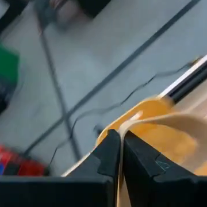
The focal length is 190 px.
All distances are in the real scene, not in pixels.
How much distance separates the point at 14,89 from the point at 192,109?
2975 mm

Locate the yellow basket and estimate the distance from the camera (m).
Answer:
(170,144), 0.313 m

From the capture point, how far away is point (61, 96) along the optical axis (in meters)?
2.05

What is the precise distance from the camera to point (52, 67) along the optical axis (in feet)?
7.98

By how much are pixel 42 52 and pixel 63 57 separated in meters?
0.61

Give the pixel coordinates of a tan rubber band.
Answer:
(188, 124)

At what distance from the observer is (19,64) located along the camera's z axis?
123.29 inches

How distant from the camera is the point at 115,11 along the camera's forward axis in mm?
2123

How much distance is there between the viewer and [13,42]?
147.60 inches

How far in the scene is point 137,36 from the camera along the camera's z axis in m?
1.75

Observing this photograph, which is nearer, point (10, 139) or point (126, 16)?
point (126, 16)

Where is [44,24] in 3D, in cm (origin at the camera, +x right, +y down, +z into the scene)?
(-104.0, -137.9, 324.7)

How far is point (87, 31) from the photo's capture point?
2.29m

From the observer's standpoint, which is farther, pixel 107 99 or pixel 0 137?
pixel 0 137

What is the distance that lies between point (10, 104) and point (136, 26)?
6.744 feet

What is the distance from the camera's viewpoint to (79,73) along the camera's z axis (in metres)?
2.03

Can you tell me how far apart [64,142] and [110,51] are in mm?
999

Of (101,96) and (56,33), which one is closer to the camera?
(101,96)

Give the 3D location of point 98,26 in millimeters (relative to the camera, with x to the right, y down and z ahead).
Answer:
(-59, -914, 2207)
